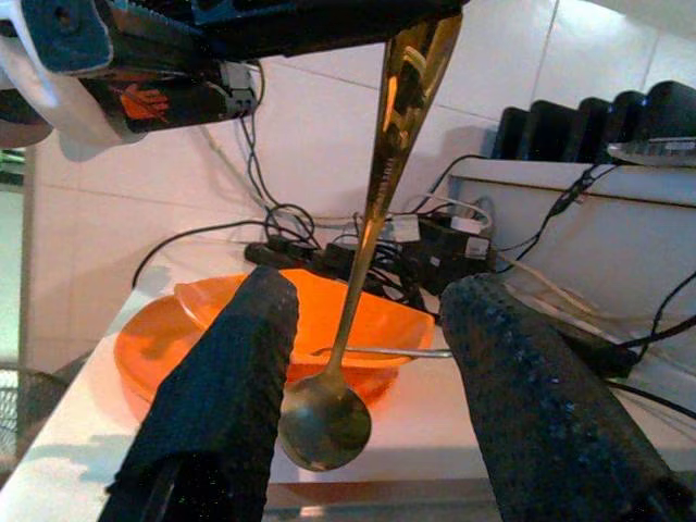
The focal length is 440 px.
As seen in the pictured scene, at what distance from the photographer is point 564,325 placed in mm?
552

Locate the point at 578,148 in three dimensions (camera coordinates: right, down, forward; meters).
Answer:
(0.363, -0.172, 0.679)

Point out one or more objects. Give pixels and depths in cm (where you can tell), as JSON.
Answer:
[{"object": "silver utensil", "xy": [381, 351]}, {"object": "orange bowl", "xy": [317, 317]}, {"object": "spoon", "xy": [355, 293], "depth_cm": 15.0}]

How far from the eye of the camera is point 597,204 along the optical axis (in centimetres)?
55.9

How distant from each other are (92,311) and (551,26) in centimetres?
108.7

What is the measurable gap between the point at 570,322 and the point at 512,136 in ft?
1.342

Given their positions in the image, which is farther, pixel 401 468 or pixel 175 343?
pixel 175 343

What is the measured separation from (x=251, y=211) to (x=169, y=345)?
0.518m

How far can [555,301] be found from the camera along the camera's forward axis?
603mm

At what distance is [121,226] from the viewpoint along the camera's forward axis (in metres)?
0.802

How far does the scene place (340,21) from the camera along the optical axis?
0.105 meters

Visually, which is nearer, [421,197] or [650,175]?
[650,175]

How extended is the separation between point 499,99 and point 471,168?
18.7 centimetres

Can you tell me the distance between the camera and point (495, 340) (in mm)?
80

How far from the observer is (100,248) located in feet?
2.636

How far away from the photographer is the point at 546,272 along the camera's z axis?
63.1cm

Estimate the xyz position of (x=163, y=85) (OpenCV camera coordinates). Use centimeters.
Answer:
(-4.8, -4.5, 11.4)
